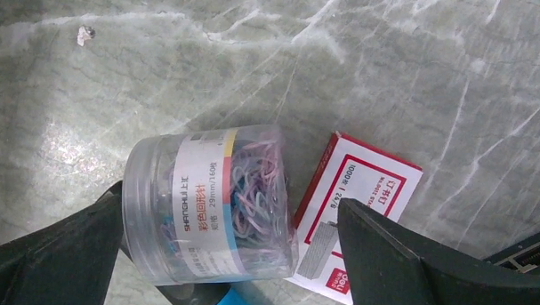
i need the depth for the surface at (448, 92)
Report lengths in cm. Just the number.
16.9
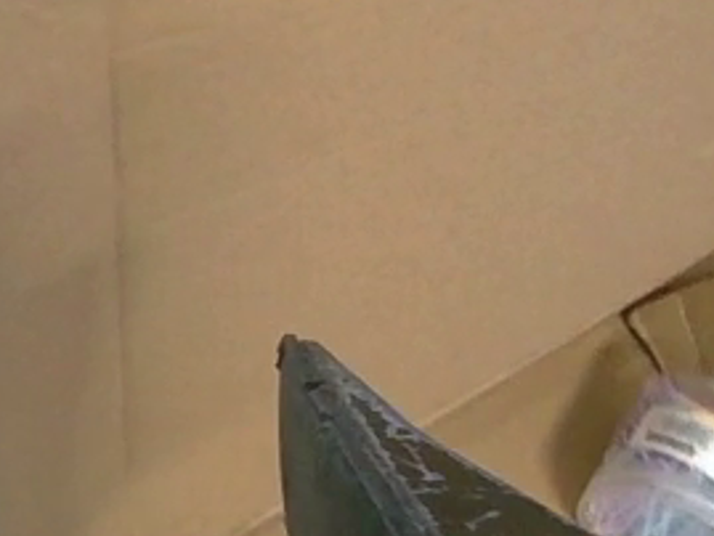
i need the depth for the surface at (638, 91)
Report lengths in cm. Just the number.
31.2
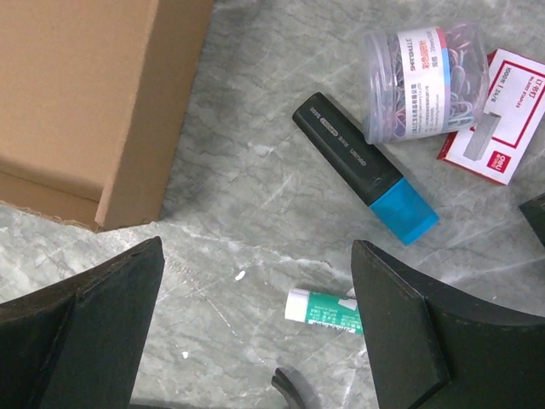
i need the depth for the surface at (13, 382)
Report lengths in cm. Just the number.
6.3
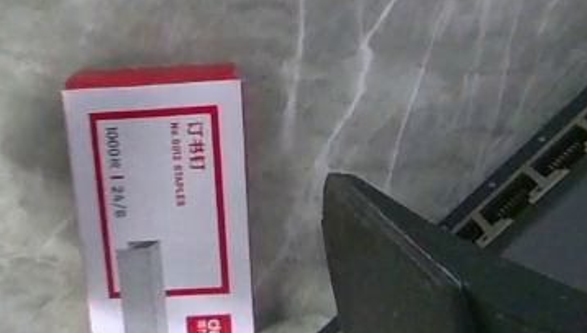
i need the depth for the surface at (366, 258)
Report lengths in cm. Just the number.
11.9
